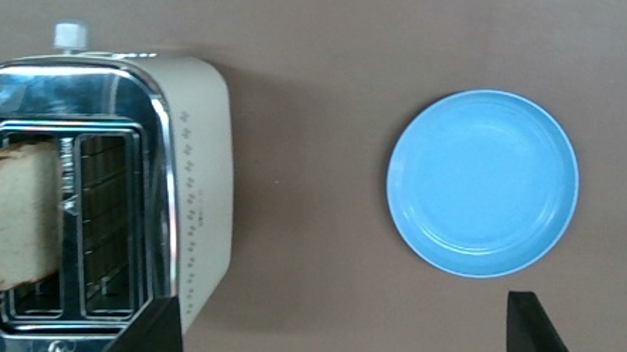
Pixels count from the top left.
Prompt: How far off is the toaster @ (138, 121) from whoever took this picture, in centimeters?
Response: 39.4 cm.

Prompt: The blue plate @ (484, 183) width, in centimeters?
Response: 19.8 cm.

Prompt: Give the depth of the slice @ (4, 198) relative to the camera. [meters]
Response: 0.373 m.

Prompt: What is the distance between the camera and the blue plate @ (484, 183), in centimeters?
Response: 58.3 cm.

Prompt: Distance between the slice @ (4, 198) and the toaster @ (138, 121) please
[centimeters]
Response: 10.0 cm.

